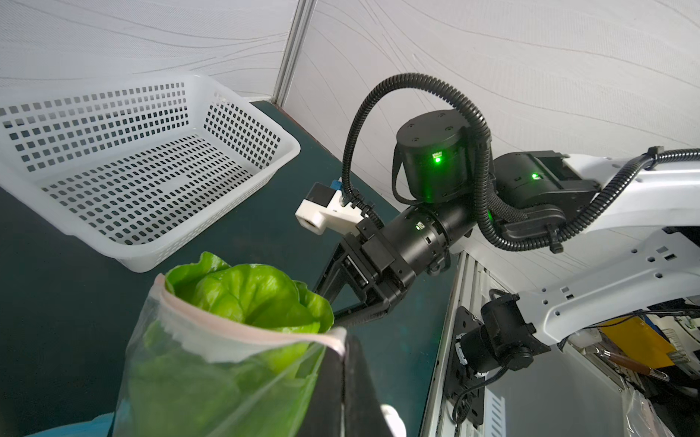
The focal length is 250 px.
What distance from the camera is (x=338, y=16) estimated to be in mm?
645

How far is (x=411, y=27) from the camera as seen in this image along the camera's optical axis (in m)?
0.582

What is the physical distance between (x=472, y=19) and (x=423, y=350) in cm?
63.2

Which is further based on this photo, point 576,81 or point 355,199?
point 576,81

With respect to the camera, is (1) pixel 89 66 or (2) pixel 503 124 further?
(2) pixel 503 124

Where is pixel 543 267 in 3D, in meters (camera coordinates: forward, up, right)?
(0.665, -0.117, 0.497)

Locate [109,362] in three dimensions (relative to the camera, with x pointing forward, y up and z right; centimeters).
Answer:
(25.5, -13.9, -24.8)

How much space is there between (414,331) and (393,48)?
2.003 feet

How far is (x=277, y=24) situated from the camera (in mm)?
644

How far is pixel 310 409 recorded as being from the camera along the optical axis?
0.211ft

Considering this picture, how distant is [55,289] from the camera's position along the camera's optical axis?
0.268 metres

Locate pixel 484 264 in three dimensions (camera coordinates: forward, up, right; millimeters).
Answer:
(735, -122, 383)

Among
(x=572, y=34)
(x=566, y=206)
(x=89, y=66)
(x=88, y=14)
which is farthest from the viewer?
(x=572, y=34)

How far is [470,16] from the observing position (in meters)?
0.527

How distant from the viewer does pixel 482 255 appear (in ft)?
2.384

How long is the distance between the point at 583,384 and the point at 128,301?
35.43 inches

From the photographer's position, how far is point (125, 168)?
38.6 centimetres

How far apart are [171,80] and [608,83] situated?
31.86 inches

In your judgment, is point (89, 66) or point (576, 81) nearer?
point (89, 66)

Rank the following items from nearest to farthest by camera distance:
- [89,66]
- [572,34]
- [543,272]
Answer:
[89,66] < [572,34] < [543,272]

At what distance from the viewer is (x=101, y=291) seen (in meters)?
0.286

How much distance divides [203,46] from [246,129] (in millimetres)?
212

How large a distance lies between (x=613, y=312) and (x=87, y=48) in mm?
844
